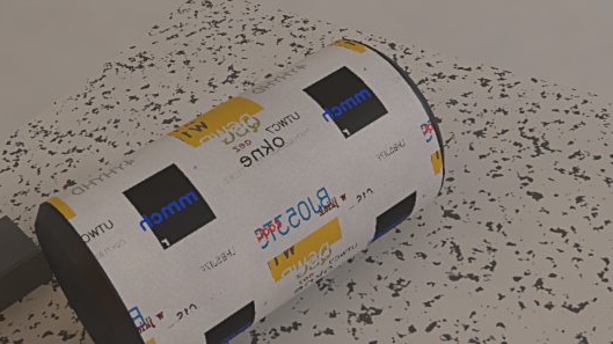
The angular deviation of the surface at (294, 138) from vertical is 62°.
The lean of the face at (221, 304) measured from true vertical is 9°.
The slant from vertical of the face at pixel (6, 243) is 90°.
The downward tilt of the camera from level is 42°.
